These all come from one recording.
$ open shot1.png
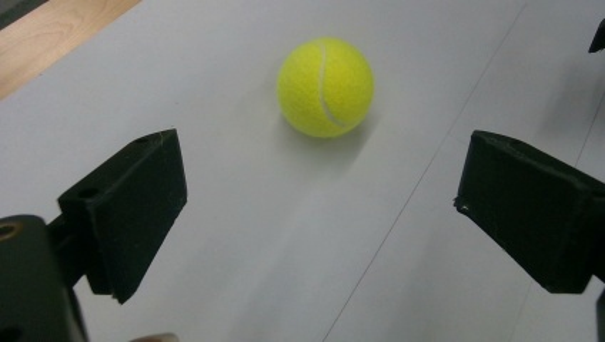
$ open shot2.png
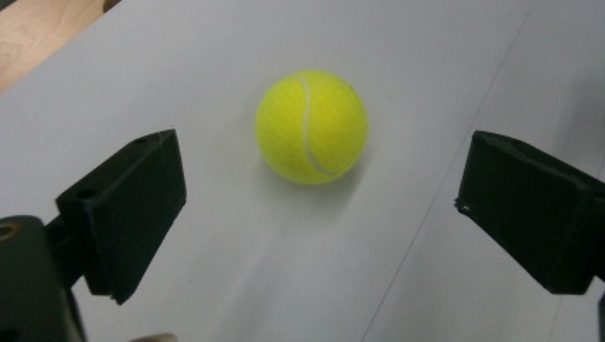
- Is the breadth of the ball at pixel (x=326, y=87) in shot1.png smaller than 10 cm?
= yes
